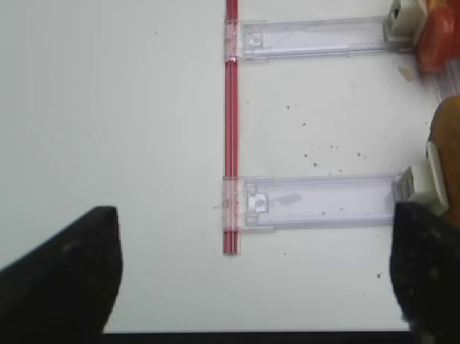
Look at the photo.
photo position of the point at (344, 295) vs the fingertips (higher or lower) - lower
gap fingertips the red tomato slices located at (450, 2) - 26 cm
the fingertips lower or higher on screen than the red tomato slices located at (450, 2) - lower
